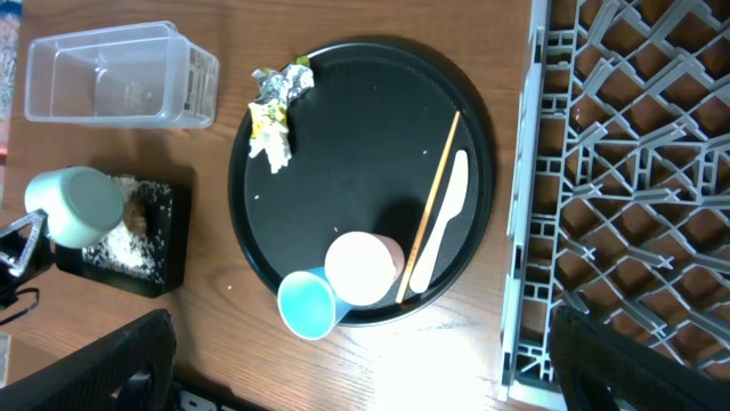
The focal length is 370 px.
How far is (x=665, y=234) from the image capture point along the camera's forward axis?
355mm

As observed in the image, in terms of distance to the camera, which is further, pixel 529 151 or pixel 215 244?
pixel 215 244

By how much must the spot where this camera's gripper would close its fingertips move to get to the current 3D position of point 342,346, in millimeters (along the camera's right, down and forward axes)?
(-25, 155, 397)

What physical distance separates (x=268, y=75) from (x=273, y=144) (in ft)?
0.314

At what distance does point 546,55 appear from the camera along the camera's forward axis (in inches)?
15.65

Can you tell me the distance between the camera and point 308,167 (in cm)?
50.8

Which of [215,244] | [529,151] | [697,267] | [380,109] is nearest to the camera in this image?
[529,151]

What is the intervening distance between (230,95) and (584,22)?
46.9 cm

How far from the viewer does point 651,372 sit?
2.44 inches

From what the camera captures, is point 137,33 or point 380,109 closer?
point 380,109

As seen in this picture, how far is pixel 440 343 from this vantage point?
0.446 meters

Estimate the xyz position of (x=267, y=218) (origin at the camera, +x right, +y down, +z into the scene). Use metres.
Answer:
(-0.135, 0.021, 0.531)

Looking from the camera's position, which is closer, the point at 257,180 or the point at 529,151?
the point at 529,151

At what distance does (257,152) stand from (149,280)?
0.863ft

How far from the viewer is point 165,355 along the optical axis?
3.44 inches

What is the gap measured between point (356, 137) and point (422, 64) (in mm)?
120

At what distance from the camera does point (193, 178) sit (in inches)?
23.11

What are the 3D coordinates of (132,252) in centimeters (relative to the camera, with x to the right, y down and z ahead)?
(-36.1, 7.7, 58.0)

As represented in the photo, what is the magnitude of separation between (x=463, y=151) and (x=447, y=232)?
0.096m

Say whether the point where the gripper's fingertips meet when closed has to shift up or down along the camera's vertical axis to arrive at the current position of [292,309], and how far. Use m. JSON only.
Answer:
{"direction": "down", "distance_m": 0.087}

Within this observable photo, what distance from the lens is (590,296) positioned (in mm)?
384

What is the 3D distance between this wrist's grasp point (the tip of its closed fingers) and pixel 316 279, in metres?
0.315

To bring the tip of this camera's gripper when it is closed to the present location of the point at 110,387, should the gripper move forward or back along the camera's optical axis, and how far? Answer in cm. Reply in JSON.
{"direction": "back", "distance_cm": 2.6}

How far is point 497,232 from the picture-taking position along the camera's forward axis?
42.3 cm

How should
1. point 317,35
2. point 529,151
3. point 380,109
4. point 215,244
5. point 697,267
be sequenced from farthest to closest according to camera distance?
point 215,244 → point 317,35 → point 380,109 → point 697,267 → point 529,151

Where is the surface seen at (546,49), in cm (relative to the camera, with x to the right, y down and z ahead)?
(19.9, -16.6, 39.4)

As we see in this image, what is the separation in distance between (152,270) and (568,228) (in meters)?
0.575
